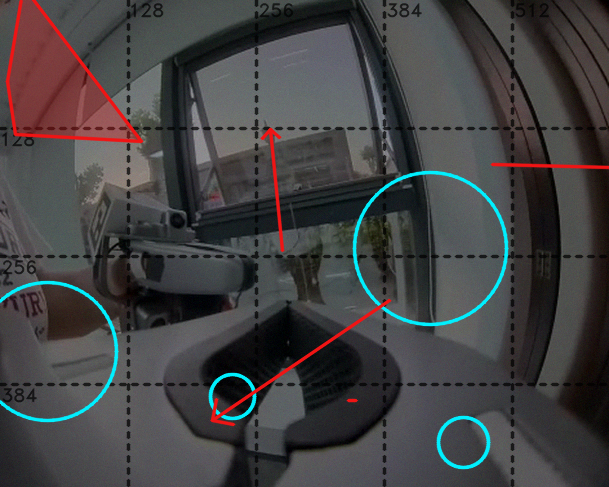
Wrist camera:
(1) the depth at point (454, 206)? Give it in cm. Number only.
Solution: 44.9
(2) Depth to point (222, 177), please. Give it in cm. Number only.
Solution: 77.1
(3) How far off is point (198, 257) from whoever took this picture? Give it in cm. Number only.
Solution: 12.0
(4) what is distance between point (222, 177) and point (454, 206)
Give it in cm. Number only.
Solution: 85.1
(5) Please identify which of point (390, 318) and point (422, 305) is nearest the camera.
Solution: point (422, 305)
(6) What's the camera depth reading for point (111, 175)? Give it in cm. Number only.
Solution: 67.1
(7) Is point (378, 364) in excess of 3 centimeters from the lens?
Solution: yep
